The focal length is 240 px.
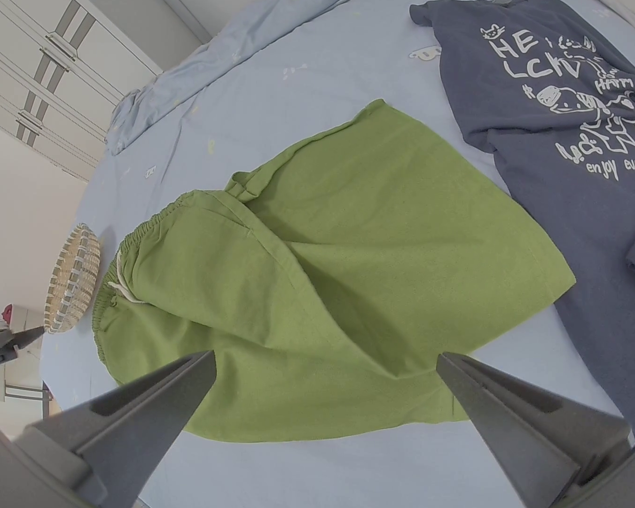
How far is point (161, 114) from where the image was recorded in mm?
621

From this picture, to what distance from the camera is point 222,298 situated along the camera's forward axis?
210 mm

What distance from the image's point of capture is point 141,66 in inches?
33.98

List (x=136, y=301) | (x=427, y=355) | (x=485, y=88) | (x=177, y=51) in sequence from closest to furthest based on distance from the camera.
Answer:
(x=427, y=355), (x=485, y=88), (x=136, y=301), (x=177, y=51)

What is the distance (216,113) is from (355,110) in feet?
1.07

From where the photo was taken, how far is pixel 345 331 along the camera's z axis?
18.2 cm

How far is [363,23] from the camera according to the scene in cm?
33.9

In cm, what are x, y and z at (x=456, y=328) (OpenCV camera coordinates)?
(9.2, 5.1, 14.6)

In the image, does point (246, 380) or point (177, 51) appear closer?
point (246, 380)

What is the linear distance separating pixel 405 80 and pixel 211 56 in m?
0.60

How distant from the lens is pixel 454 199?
17.3cm

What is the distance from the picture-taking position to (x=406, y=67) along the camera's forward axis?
25.3 centimetres

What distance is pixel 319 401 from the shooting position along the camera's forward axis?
0.17 m

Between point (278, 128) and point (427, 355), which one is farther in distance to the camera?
point (278, 128)

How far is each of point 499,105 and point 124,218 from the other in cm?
68.8

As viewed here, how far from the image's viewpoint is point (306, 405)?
175 mm

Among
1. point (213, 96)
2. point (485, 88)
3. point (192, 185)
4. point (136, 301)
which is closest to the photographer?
point (485, 88)

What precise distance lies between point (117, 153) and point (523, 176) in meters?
1.19

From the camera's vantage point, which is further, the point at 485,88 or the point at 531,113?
the point at 485,88

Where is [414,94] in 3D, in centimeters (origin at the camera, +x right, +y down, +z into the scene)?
(11.2, -18.2, 23.4)

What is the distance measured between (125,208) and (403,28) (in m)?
0.69

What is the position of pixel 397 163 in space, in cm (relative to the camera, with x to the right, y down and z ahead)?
(7.3, -8.1, 20.5)

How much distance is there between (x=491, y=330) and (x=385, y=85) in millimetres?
290
